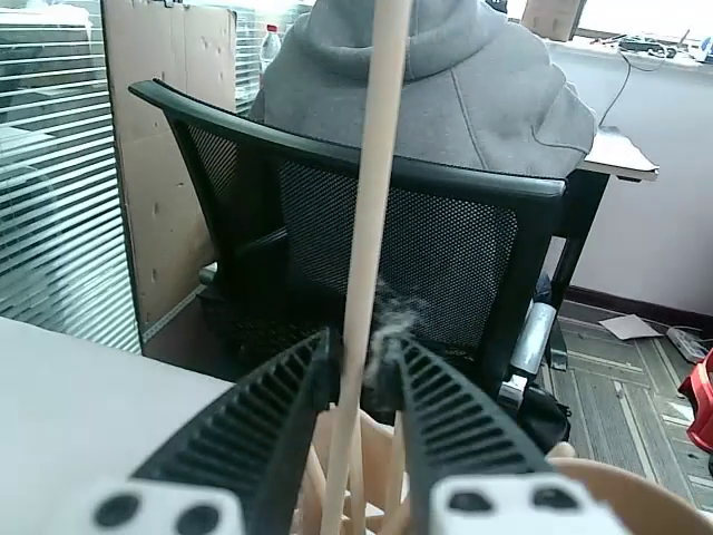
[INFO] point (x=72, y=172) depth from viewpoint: 92.5 cm
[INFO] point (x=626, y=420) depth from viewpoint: 153.2 cm
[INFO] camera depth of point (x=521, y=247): 48.1 cm
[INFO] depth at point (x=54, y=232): 91.5 cm
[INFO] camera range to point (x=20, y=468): 33.2 cm
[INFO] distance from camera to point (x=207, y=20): 114.9 cm
